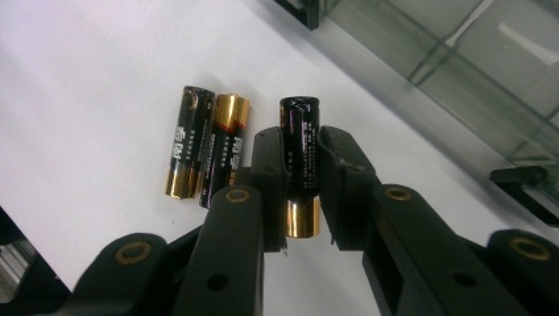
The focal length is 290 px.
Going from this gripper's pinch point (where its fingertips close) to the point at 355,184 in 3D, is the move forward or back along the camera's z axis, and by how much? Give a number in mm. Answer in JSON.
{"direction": "back", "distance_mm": 37}

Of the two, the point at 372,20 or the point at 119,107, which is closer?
the point at 372,20

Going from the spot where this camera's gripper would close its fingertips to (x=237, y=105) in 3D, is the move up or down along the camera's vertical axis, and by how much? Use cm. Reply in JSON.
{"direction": "up", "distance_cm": 2.9}

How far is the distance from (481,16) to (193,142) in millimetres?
130

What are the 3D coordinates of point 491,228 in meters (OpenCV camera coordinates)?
(0.084, 0.028, 0.113)

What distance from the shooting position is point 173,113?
0.14 metres

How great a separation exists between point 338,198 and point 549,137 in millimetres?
58

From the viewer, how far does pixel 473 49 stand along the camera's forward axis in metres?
0.12

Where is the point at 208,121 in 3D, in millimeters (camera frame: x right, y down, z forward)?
(-31, -16, 127)

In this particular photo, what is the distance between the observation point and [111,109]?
14.5 cm

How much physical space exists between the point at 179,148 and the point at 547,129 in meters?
0.12

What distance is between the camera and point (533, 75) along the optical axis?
4.38 inches

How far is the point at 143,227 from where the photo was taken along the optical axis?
142 mm

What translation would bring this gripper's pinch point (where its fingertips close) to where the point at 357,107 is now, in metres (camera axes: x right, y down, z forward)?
(0.025, -0.028, 0.011)

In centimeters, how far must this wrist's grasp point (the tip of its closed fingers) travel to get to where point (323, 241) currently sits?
3.5

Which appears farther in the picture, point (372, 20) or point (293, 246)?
point (293, 246)

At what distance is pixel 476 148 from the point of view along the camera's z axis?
114 millimetres

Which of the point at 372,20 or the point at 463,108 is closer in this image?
the point at 372,20

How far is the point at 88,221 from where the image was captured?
14.8cm

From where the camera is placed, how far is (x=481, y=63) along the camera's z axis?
11.5 cm

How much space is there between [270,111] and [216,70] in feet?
0.11

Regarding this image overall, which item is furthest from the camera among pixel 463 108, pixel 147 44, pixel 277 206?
pixel 147 44

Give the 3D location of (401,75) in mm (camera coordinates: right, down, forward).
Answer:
(50, -34, 118)

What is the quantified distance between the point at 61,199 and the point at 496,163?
0.677 feet

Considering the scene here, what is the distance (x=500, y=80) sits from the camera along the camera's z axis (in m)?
0.11

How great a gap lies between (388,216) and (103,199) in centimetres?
14.1

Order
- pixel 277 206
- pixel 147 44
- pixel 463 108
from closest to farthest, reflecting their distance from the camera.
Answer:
1. pixel 277 206
2. pixel 463 108
3. pixel 147 44
